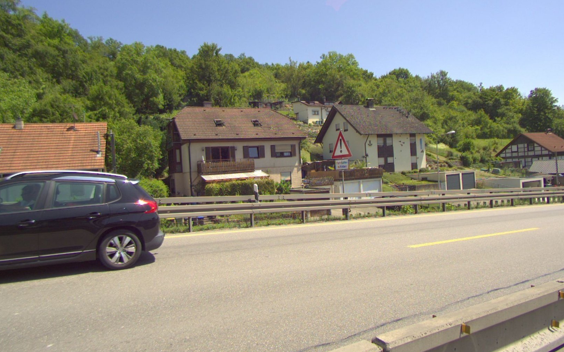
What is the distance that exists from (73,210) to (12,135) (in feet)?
103

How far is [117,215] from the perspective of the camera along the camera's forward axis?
526 cm

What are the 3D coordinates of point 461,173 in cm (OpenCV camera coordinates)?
(2336, -36, 4587)

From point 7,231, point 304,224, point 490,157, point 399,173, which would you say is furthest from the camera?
point 490,157

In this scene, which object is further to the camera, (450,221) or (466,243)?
(450,221)

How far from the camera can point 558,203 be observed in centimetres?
1851

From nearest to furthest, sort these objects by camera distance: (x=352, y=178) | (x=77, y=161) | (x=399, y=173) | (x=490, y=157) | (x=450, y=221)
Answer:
1. (x=450, y=221)
2. (x=77, y=161)
3. (x=352, y=178)
4. (x=399, y=173)
5. (x=490, y=157)

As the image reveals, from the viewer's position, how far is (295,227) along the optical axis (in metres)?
9.75

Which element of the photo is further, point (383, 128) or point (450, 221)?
point (383, 128)

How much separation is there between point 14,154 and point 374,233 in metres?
30.7

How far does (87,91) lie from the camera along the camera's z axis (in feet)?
151

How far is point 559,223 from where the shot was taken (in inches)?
433

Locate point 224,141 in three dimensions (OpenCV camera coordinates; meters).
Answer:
(-5.54, -3.22, 32.88)

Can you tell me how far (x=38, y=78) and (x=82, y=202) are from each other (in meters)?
57.1

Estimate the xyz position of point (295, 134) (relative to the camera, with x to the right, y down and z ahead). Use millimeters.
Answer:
(1411, -4196, 35883)

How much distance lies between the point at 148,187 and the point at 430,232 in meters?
7.14

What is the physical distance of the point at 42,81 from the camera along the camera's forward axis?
50068 mm

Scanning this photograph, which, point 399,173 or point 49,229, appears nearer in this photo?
point 49,229

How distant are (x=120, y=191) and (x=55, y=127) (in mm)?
31166

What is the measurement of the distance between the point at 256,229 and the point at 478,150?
7091cm

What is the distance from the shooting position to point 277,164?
3550cm

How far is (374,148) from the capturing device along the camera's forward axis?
49.9 meters

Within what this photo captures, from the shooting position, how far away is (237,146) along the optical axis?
110 ft
